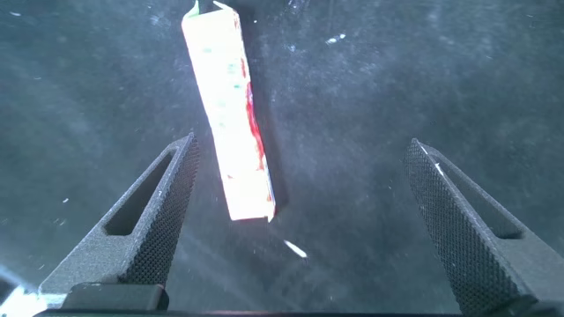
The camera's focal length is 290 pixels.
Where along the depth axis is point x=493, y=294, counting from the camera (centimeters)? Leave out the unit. 7.2
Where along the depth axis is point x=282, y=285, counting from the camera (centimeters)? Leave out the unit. 22.6
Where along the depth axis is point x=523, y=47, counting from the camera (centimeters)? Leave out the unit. 15.5
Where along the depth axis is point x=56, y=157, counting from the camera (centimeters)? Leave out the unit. 20.2
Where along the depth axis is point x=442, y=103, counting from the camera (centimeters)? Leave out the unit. 16.9
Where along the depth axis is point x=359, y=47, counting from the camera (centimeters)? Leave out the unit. 16.2
